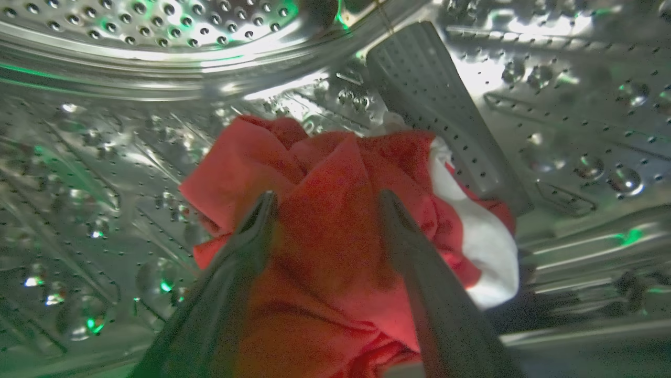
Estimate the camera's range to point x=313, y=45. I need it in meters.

about 0.260 m

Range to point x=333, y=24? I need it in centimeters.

about 25.5 cm

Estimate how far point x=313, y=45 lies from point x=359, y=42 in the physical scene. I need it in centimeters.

about 4.7 cm

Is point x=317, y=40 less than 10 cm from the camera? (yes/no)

no

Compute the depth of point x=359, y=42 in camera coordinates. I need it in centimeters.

about 25.5 cm

